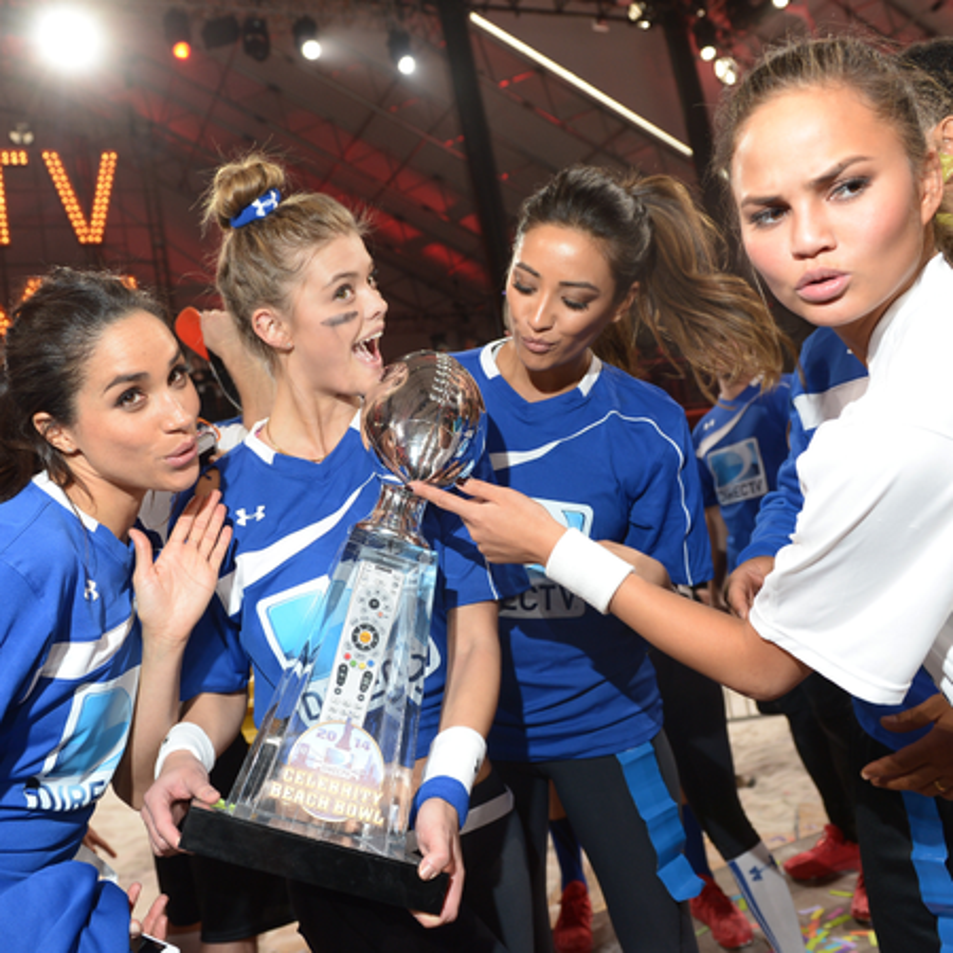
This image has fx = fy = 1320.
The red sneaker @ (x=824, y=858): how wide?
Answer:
9 centimetres
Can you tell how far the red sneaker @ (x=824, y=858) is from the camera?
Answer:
305 centimetres
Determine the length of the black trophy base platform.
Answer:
30 centimetres
